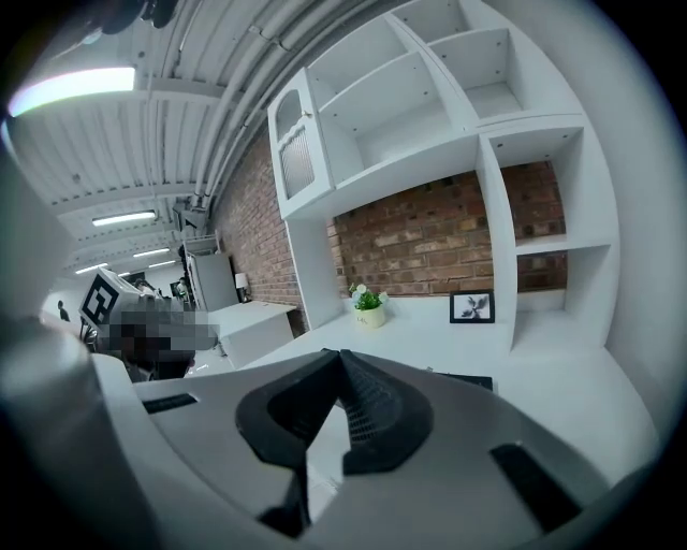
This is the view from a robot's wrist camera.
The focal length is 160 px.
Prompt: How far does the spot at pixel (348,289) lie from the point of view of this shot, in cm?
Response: 92 cm.

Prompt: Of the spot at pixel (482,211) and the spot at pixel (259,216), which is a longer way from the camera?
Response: The spot at pixel (259,216).

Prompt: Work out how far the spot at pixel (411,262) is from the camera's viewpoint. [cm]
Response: 67 cm.

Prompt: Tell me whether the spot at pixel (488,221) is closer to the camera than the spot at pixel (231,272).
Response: Yes.

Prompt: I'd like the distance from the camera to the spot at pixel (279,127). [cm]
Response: 54 cm.

